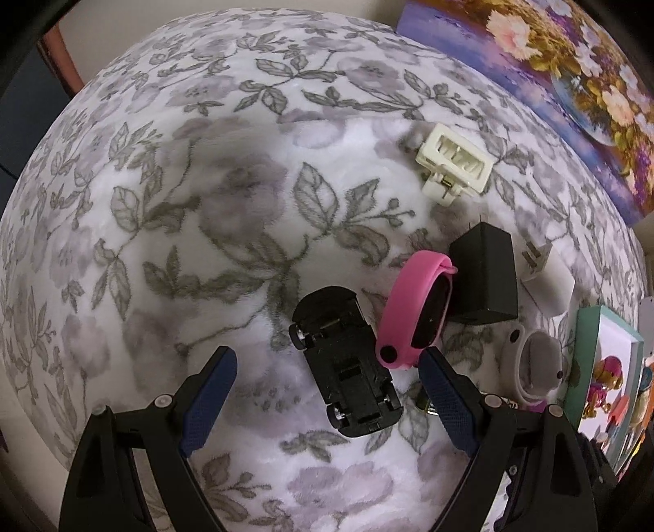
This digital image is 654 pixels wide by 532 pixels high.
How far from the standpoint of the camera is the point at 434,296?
0.12 metres

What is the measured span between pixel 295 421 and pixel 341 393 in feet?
0.13

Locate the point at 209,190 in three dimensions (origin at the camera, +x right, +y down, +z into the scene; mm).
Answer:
(-75, -58, 142)

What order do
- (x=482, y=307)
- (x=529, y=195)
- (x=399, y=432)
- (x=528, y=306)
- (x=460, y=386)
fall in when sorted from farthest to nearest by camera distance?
(x=529, y=195)
(x=528, y=306)
(x=399, y=432)
(x=482, y=307)
(x=460, y=386)

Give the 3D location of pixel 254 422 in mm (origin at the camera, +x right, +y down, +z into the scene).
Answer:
(-40, 78, 119)

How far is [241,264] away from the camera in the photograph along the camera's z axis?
135 millimetres

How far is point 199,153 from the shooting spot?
0.478 feet

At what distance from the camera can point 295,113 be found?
16.1 centimetres

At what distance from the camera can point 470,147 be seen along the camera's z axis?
13.6 centimetres

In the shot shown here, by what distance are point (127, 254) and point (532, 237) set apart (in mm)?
311

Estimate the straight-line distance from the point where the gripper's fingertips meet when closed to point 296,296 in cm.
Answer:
3.1

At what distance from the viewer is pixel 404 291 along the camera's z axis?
10.0 cm

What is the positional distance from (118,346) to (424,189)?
230 mm

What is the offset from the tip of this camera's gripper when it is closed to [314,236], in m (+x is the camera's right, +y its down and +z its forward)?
(-0.006, -0.060, 0.012)

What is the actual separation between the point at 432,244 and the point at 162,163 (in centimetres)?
20.0

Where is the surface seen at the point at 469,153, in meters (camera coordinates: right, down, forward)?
(0.099, -0.088, 0.136)

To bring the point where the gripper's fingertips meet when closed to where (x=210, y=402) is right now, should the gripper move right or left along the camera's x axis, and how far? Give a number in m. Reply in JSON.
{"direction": "left", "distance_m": 0.044}

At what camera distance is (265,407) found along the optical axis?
4.79 inches

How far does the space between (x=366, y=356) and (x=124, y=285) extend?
0.15 metres

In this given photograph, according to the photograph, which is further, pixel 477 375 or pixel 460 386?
pixel 477 375

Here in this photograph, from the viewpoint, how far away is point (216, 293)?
13.1 cm

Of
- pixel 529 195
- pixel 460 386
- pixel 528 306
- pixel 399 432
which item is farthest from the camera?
pixel 529 195

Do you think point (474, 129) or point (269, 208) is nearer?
point (269, 208)

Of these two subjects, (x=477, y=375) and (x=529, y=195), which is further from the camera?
(x=529, y=195)

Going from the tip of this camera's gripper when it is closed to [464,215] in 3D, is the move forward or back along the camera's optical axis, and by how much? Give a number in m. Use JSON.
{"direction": "forward", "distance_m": 0.024}

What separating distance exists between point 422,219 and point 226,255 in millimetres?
122

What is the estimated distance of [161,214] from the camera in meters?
0.14
